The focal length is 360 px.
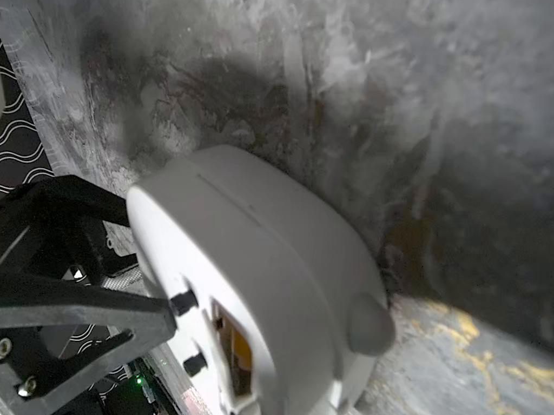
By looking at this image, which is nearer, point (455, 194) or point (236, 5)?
point (455, 194)

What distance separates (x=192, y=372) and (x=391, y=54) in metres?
0.102

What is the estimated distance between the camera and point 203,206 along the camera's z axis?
0.098 meters

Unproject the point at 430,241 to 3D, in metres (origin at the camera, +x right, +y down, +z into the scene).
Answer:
(0.033, 0.008, 0.087)

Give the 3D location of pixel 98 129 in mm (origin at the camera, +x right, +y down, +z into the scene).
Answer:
(-136, -55, 262)

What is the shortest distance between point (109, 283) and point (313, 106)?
15.4 cm

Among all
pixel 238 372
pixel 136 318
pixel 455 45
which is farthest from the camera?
pixel 136 318

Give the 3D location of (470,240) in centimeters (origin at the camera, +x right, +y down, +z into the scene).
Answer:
(3.8, 0.7, 8.0)

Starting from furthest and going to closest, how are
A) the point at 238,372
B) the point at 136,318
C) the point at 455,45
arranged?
1. the point at 136,318
2. the point at 238,372
3. the point at 455,45

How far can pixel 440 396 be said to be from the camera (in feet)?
0.329

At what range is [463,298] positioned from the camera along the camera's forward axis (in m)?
0.086

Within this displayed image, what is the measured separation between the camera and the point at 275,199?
101mm

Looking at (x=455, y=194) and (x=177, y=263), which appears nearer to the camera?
(x=455, y=194)

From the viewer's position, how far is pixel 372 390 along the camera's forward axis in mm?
121

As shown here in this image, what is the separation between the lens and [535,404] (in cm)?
8.2

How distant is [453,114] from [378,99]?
0.016m

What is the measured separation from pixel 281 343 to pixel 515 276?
0.156 feet

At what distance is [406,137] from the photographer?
83 mm

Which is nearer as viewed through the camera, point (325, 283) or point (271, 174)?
point (325, 283)

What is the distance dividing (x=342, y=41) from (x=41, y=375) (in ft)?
0.510

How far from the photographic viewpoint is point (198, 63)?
0.131m

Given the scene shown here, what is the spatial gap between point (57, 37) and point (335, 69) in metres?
0.263

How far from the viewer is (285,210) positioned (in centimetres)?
9.8
